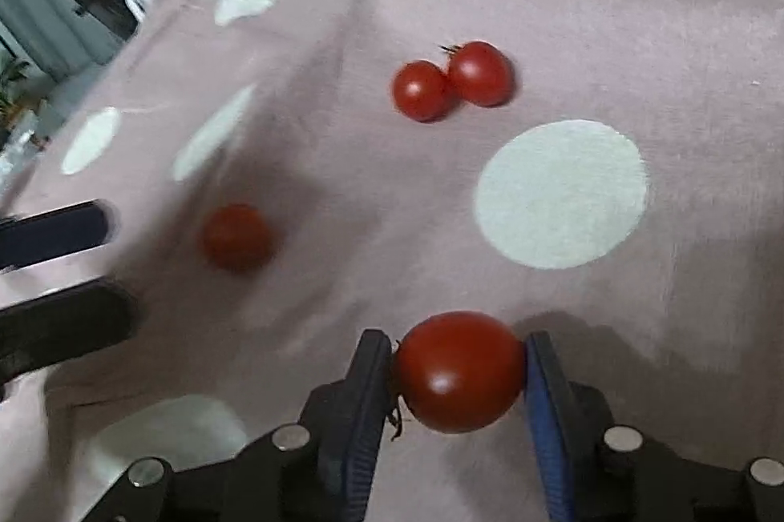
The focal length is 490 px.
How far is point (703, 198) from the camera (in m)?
0.163
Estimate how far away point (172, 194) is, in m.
0.219
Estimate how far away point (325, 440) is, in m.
0.076
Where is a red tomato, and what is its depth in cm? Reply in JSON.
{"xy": [460, 365], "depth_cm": 10.3}
